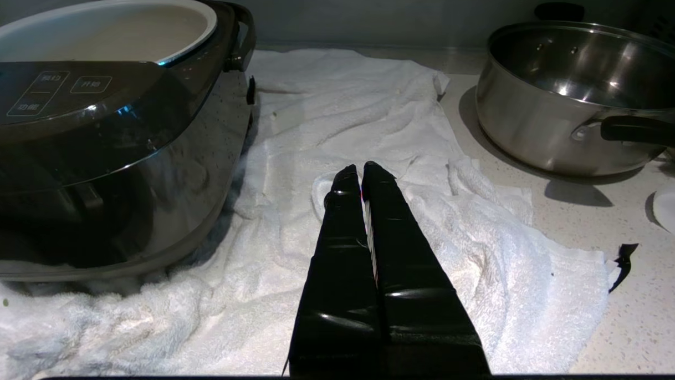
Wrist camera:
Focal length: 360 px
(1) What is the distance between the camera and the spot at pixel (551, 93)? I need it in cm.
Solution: 37.7 cm
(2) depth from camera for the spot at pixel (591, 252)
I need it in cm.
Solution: 34.9 cm
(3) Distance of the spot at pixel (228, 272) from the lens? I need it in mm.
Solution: 331 mm
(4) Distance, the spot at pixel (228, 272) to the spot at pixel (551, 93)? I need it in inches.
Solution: 14.8 in
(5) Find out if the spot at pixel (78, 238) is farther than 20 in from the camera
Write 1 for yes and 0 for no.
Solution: 0
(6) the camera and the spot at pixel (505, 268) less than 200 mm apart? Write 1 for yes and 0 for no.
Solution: 0
